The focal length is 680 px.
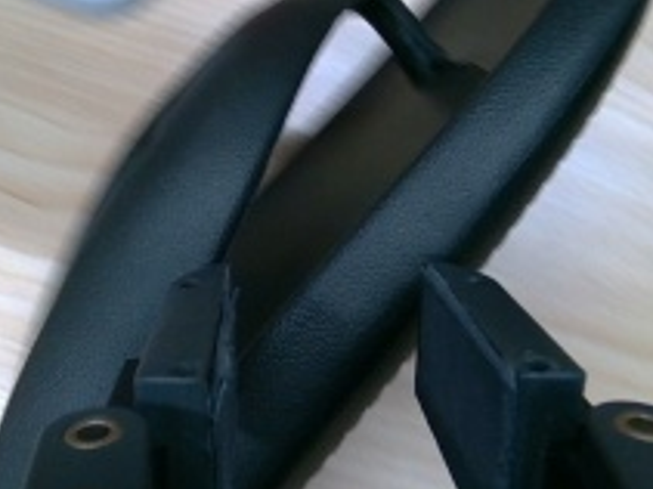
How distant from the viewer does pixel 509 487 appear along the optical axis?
0.073 metres

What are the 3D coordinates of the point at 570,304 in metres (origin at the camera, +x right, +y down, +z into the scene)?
(0.078, 0.020, 0.223)

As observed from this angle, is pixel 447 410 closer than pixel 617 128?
Yes

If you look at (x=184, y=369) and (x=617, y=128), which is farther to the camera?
(x=617, y=128)

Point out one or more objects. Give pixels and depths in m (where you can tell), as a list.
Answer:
- sole [360,270]: 0.100 m
- strap [298,51]

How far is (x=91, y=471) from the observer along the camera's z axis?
0.060m

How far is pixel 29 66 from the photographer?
21.6cm

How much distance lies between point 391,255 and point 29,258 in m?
0.146

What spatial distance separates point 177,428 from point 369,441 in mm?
149

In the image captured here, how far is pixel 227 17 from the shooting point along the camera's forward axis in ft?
0.745

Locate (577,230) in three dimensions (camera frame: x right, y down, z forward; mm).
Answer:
(81, -4, 227)

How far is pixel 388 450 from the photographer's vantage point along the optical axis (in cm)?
20.9

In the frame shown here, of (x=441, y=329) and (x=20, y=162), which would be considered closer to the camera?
(x=441, y=329)

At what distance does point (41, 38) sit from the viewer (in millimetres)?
218

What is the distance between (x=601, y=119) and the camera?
0.235 meters

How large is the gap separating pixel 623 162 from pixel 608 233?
0.025 meters

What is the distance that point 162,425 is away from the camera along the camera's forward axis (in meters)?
0.069
